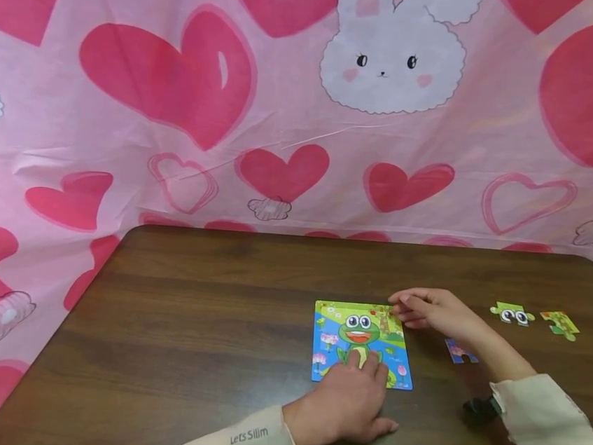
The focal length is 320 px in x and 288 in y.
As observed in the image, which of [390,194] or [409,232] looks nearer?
[390,194]

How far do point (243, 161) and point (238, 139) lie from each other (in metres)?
0.05

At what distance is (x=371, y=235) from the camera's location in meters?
0.70

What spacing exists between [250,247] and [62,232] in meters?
0.35

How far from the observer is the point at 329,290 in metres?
0.62

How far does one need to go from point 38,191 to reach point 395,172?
0.58 meters

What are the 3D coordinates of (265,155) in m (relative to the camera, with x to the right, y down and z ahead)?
(-0.051, -0.123, 0.530)

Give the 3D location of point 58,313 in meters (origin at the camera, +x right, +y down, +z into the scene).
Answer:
(-0.409, 0.173, 0.554)

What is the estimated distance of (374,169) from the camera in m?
0.55

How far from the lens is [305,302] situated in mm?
601

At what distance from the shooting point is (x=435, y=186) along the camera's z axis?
1.899 ft

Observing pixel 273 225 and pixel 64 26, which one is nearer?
pixel 64 26

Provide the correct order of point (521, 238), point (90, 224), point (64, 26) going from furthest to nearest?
point (521, 238)
point (90, 224)
point (64, 26)

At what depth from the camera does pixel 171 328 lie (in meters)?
0.56

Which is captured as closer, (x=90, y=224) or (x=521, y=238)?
(x=90, y=224)

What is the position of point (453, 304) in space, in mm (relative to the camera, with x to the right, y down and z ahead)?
(224, 129, 474)

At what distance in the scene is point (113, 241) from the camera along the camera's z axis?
695 mm

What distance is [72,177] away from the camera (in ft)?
1.72

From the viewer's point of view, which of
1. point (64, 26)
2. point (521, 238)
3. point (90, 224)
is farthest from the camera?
point (521, 238)

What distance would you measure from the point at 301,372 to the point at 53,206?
19.77 inches

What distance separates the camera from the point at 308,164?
550 mm

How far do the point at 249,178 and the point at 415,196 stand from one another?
305 mm

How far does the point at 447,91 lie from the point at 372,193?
0.22 m
